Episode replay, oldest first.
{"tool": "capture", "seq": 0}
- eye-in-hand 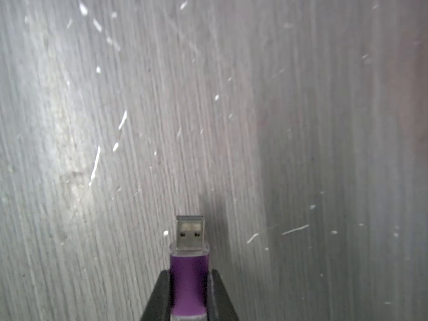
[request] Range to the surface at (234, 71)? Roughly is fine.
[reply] The surface at (234, 71) sits about 108 millimetres away.
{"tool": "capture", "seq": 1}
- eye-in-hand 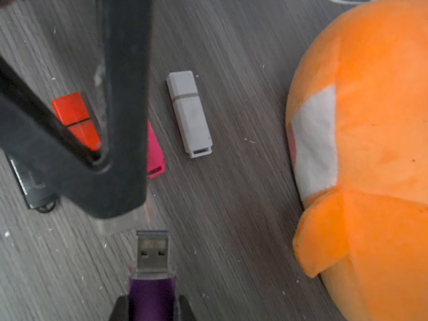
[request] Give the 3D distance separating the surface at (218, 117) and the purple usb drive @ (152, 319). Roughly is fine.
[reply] 132 millimetres
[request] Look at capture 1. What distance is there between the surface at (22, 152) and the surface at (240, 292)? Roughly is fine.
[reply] It comes to 151 millimetres.
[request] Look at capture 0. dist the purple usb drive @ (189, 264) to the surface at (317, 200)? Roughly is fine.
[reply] They're about 83 millimetres apart.
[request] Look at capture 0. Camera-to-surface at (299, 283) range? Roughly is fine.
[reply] About 128 millimetres.
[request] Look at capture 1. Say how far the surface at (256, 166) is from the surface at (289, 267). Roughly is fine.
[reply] Roughly 68 millimetres.
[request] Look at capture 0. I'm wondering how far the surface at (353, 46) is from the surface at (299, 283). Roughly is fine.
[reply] It comes to 129 millimetres.
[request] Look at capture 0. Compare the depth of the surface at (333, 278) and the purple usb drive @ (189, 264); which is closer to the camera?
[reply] I'd say the purple usb drive @ (189, 264).
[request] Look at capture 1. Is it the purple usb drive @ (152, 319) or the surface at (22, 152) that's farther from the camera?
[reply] The more distant is the purple usb drive @ (152, 319).
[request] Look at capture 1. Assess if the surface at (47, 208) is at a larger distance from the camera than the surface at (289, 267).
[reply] no
